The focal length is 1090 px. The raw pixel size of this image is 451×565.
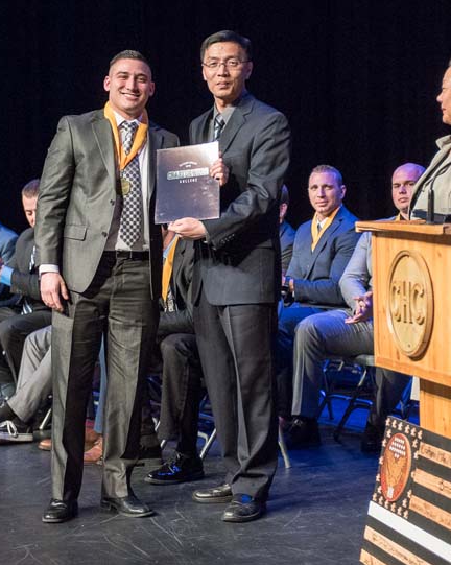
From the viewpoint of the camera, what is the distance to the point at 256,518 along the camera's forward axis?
387 centimetres

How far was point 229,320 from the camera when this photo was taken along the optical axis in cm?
390

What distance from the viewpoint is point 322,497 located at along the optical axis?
13.8 ft

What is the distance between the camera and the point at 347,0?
6959 millimetres

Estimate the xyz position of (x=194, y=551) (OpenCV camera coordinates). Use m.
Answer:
(-0.10, 0.86, 3.49)

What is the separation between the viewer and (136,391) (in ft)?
12.9

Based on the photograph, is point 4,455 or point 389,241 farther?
point 4,455

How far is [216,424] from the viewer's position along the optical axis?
4.06 meters

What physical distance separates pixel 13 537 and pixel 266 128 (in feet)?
5.47

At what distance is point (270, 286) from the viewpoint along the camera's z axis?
3888 millimetres

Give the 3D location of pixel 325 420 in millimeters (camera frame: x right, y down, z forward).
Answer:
(543, 750, 5926)

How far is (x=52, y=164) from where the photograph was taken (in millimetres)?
3876

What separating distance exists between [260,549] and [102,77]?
5.68m

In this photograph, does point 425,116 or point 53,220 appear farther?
point 425,116

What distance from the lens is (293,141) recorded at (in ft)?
24.5

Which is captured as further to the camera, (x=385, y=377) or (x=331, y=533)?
(x=385, y=377)

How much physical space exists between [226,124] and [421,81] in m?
2.97

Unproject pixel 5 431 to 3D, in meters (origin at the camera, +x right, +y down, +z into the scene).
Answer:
(-1.09, 0.74, 5.37)

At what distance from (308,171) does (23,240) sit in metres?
2.39

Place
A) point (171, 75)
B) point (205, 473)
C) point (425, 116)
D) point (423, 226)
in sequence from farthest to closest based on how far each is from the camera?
point (171, 75), point (425, 116), point (205, 473), point (423, 226)

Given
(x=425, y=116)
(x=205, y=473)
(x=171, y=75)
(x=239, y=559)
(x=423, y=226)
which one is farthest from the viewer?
(x=171, y=75)

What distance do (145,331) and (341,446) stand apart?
1.62m

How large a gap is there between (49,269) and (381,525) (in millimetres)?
1495
